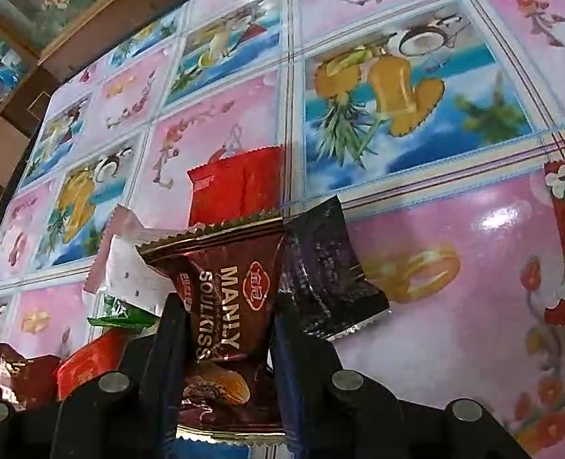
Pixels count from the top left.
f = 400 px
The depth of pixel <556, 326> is one hundred twenty-two millimetres.
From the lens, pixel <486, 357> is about one hundred thirty-two millimetres away.
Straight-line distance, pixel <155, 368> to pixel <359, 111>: one hundred eighty-seven millimetres.
